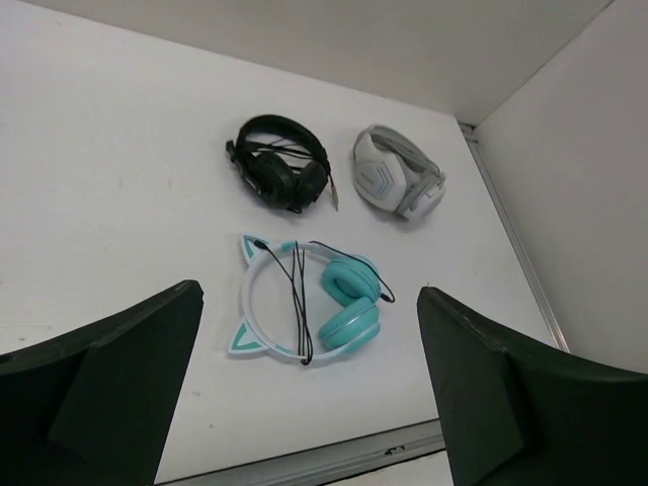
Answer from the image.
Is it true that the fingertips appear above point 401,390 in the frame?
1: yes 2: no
1

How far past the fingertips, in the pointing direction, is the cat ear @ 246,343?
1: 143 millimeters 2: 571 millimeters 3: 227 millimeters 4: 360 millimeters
1

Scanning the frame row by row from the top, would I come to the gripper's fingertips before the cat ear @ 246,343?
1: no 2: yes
2

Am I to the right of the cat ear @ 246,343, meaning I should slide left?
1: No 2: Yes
2

